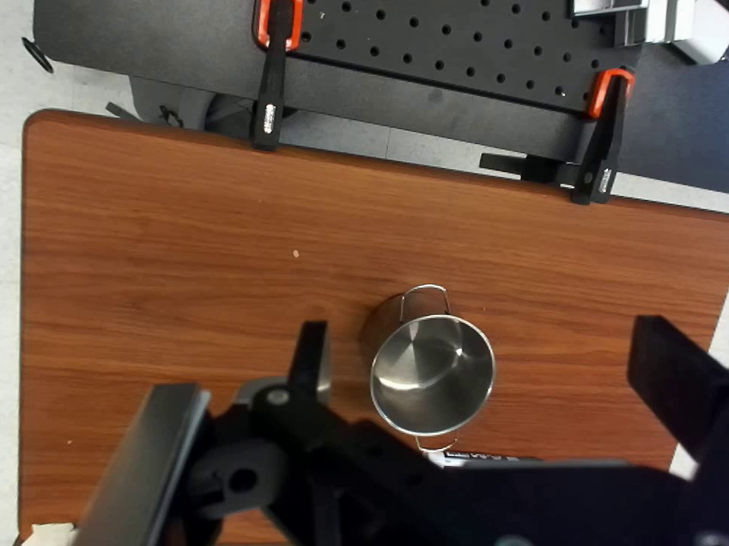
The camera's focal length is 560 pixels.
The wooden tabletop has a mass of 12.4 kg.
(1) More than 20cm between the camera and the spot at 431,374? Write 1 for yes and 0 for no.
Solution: 1
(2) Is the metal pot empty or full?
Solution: Empty
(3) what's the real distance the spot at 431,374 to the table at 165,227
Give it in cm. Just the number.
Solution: 24.8
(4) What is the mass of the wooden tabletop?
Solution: 12.4 kg
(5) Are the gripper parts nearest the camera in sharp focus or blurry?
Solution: Somewhat blurry
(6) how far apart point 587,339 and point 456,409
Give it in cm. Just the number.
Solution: 15.0
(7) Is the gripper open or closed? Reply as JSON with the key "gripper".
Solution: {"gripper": "open"}
